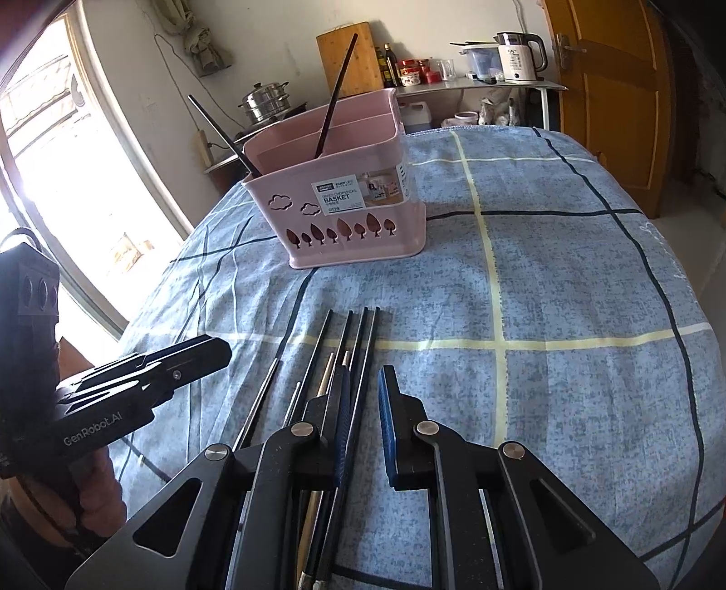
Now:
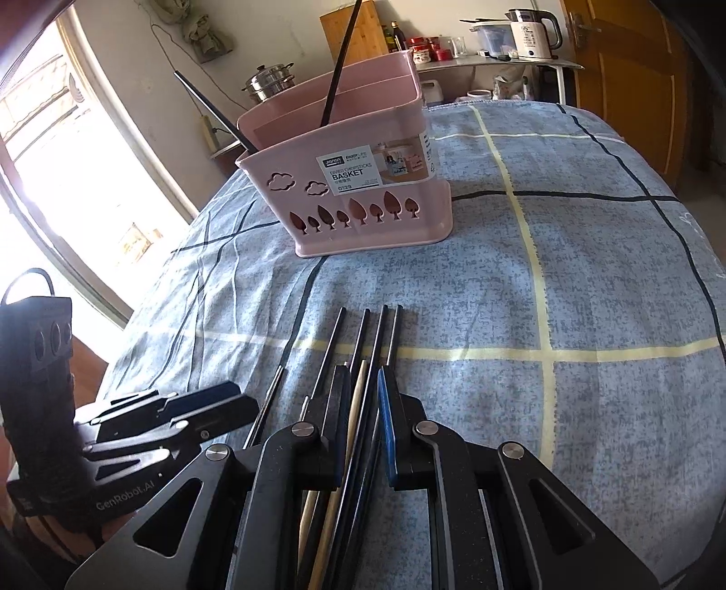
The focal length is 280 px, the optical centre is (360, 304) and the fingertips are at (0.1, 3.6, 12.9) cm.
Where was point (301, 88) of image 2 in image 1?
[300, 118]
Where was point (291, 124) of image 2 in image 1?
[290, 151]
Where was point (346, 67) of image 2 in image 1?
[339, 102]
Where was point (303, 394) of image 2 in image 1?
[295, 380]
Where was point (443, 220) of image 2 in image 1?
[417, 237]
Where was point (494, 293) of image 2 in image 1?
[456, 296]
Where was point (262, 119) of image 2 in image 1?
[264, 145]
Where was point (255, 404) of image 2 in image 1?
[252, 390]
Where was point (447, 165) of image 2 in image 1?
[425, 189]
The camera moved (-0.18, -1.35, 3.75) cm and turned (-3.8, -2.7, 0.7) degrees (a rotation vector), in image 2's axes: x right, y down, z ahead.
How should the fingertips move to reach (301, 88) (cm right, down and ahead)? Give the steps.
In image 1: (300, 118)
Lens distortion: too large to triangulate
Depth by eye ≈ 19.7 cm
Right of the camera ≈ -5.5 cm
Down from the camera ≈ -20.0 cm
From the fingertips = (right, down, depth) - fingertips = (-5.5, -20.0, 19.7) - (0.1, 3.6, 12.9) = (-5.6, -23.6, 6.8) cm
Between the fingers? no
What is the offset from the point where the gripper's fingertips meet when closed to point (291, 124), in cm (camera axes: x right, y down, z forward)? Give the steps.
In image 1: (290, 151)
Lens distortion: too large to triangulate
Depth by eye ≈ 19.0 cm
Right of the camera ≈ -5.7 cm
Down from the camera ≈ -14.8 cm
From the fingertips = (right, down, depth) - fingertips = (-5.7, -14.8, 19.0) - (0.1, 3.6, 12.9) = (-5.8, -18.4, 6.1) cm
Between the fingers? no
